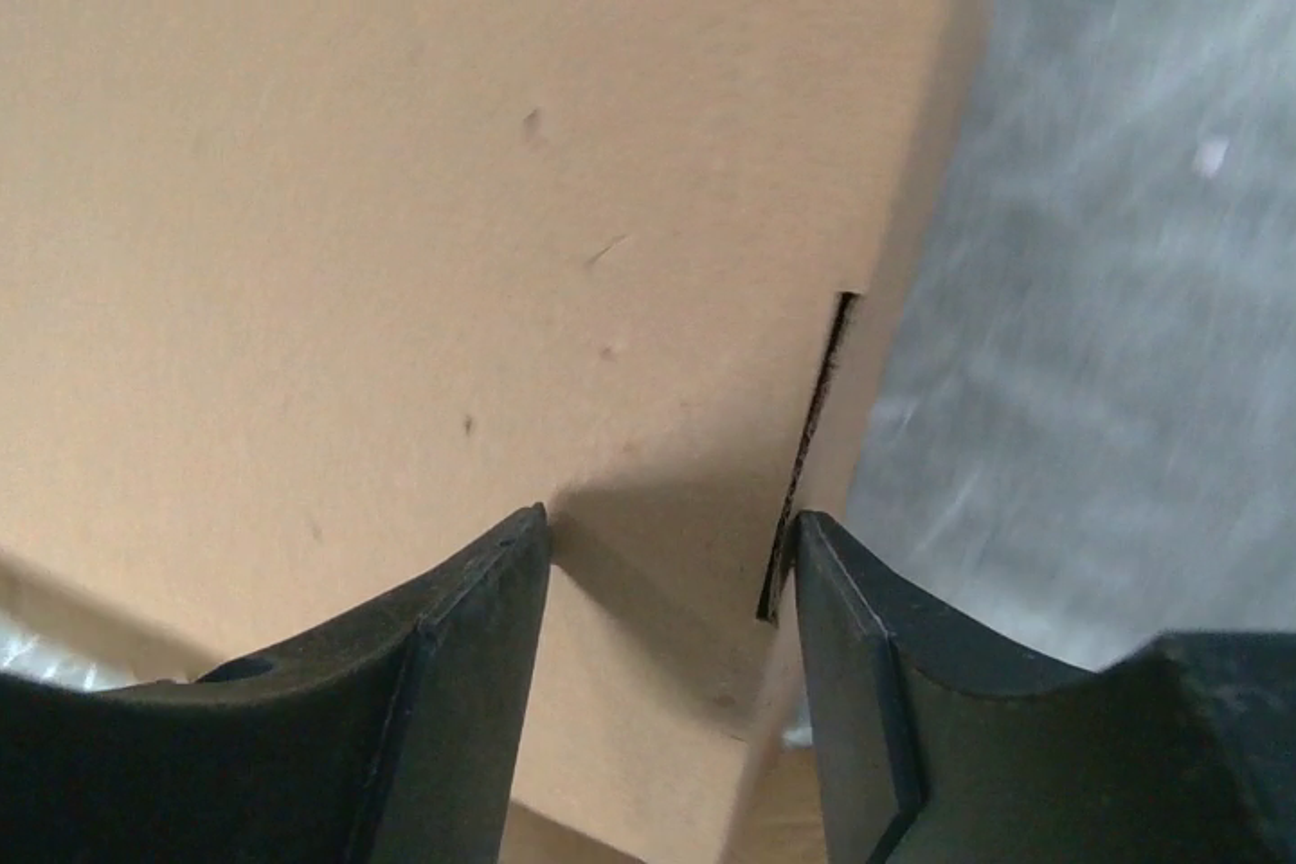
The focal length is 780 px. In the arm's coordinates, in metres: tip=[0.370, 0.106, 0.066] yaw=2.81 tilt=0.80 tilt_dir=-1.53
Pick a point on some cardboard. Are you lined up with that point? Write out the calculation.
Cardboard: at (398, 261)
Going straight down, the gripper lands at: (671, 526)
Error right in the picture ≈ -0.056 m
Error up in the picture ≈ 0.050 m
Picture right, in the arm's axes = (cos(yaw), sin(yaw)) = (cos(2.81), sin(2.81)) = (-0.946, 0.326)
Picture up, in the arm's axes = (-sin(yaw), cos(yaw)) = (-0.326, -0.946)
Move = error right · picture right + error up · picture up = -0.056 · (-0.946, 0.326) + 0.050 · (-0.326, -0.946) = (0.037, -0.066) m
New position = tip + move = (0.370, 0.106) + (0.037, -0.066) = (0.407, 0.040) m
Length of the move = √(0.037² + (-0.066)²) = 0.076 m
Lined up (within 0.02 m)? 0.076 ≥ 0.02, so no
